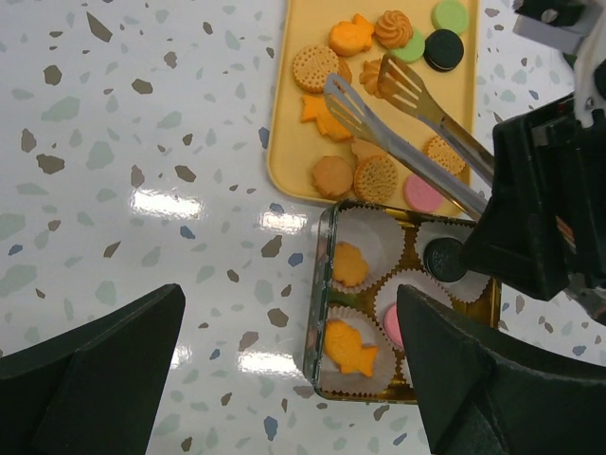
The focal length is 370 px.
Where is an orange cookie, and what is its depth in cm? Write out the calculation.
Pixel: (314, 62)
Endpoints: (299, 85), (329, 48)
Size in the image = sqrt((329 - 299)^2 + (85 - 48)^2) = 48 px
Physical size ≈ 4.9 cm
Distance from the camera = focal length * physical size / size in the image = 370 * 4.9 / 48 = 37.8 cm
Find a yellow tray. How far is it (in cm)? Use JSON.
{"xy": [297, 146], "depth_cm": 36.9}
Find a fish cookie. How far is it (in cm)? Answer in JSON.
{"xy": [350, 267], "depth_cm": 34.5}
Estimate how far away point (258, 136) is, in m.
0.365
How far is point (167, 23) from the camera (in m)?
0.357
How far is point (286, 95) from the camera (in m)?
0.373
